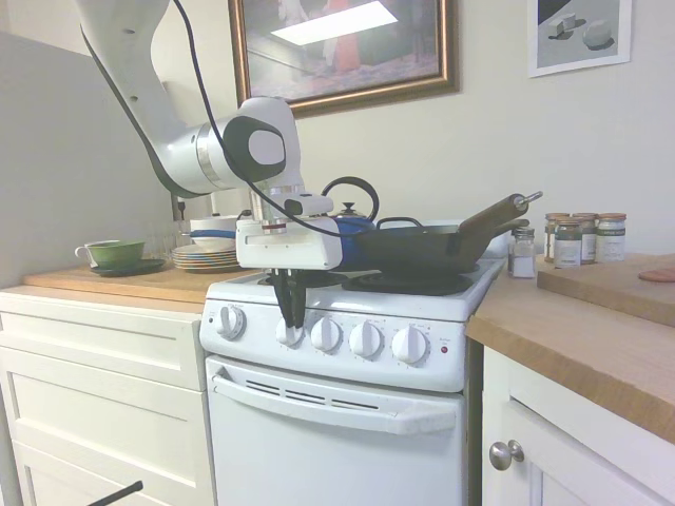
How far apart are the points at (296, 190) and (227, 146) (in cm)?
13.8
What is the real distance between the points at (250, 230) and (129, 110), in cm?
23.9
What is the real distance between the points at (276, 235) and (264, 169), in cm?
13.3
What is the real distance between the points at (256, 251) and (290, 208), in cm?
11.9
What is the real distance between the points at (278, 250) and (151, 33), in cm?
32.4
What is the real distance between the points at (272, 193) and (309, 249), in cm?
9.7
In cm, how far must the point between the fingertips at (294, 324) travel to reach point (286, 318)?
1.7
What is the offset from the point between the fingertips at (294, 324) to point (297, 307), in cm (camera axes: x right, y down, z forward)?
0.7, -3.0, -1.6
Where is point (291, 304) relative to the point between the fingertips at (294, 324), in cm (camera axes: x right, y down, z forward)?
-0.3, -3.5, -1.9
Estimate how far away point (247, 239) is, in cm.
68.9
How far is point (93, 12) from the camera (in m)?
0.427
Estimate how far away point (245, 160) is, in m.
0.522
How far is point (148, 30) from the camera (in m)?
0.465
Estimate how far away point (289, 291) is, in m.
0.659
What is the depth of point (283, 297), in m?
0.670
